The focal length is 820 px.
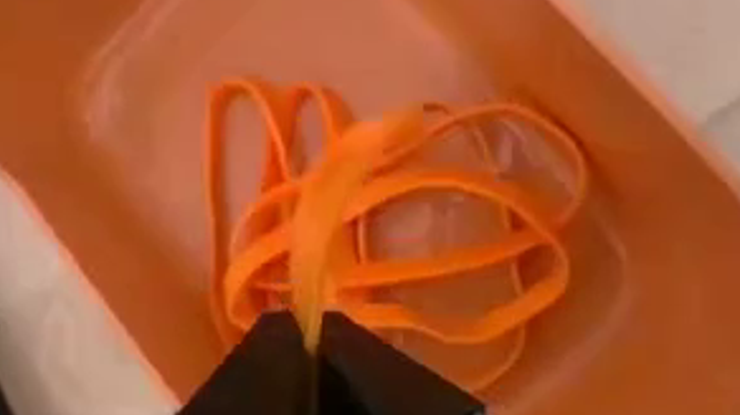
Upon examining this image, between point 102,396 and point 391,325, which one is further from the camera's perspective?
point 102,396

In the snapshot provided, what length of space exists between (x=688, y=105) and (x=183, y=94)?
0.111 metres

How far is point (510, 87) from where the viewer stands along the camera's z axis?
0.598 feet

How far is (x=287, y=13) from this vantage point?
0.635 feet

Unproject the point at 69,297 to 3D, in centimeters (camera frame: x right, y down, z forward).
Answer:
(-7.9, 2.4, 20.5)

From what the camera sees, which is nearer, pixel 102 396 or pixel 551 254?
pixel 551 254

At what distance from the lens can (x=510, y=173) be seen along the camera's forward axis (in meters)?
0.184

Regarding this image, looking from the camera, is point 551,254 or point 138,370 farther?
point 138,370

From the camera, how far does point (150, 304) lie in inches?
6.88

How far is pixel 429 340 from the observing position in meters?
0.185

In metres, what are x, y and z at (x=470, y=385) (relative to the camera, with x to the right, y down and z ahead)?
(0.021, 0.039, 0.186)

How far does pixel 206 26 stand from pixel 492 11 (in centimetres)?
7.2

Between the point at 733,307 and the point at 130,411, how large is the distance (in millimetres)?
137

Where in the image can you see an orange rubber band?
[302,274]

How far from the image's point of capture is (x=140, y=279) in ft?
0.583

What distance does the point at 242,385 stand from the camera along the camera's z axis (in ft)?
0.265

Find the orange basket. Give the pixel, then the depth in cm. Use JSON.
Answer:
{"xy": [168, 36], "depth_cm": 19.7}

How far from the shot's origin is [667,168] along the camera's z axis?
14.4 cm

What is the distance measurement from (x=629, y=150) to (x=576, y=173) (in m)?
0.023
